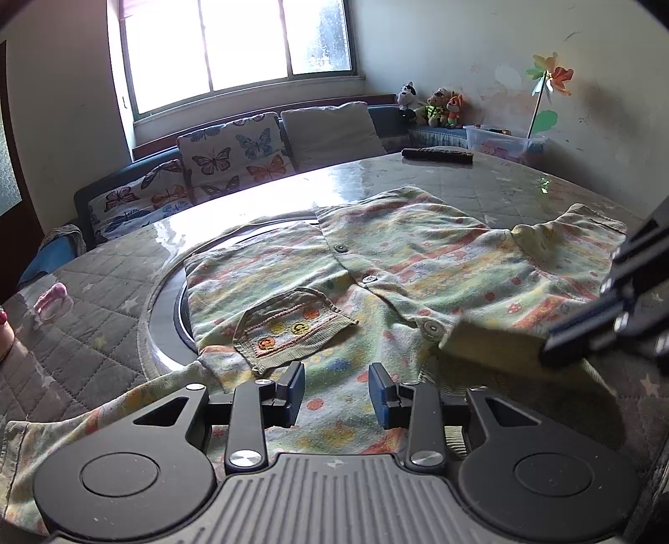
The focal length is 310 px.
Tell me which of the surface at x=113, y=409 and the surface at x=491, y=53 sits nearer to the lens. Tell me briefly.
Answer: It looks like the surface at x=113, y=409 is nearer.
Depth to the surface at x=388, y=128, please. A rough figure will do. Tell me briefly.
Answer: It's roughly 1.9 metres from the lens.
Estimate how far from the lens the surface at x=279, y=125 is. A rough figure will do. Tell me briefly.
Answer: It's roughly 1.7 metres from the lens.
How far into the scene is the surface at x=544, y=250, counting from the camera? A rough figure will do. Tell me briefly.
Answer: Roughly 0.3 metres from the viewpoint.
